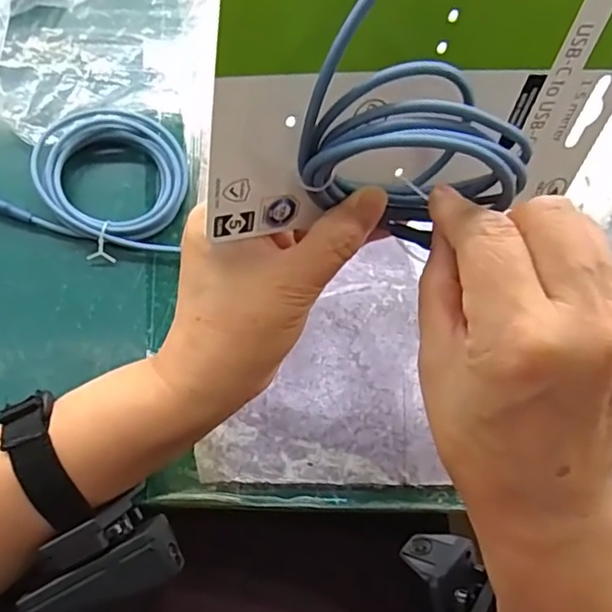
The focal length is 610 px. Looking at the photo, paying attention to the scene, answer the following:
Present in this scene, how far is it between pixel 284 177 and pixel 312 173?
0.062 ft

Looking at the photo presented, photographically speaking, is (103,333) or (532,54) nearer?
(532,54)

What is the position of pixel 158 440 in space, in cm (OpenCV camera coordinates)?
(-6.4, 5.9, 26.1)

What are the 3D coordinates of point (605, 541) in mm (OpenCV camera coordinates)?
(110, 87, 228)

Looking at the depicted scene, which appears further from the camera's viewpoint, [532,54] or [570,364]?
[532,54]

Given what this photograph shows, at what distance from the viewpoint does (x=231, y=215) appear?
0.244 meters

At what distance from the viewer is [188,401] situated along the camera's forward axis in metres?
0.253

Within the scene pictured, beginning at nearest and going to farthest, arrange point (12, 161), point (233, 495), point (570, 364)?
point (570, 364) → point (233, 495) → point (12, 161)

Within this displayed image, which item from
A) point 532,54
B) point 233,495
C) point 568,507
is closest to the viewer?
point 568,507

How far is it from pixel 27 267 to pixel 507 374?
0.964ft

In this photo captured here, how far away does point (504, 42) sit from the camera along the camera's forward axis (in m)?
0.235

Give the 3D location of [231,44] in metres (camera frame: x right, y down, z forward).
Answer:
(-0.024, -0.082, 0.196)

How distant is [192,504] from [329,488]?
0.079 m

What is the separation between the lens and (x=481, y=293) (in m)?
0.201

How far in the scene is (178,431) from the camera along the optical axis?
0.855 feet

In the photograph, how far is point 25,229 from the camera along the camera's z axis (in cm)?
37.6

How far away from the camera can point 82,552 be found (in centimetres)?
26.3

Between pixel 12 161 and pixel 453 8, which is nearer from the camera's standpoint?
pixel 453 8

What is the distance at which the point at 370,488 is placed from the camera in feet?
1.148

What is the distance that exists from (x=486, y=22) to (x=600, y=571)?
20.4 cm

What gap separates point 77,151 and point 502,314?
289 millimetres

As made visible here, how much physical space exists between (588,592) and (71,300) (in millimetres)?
303

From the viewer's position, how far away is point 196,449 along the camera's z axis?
13.69 inches
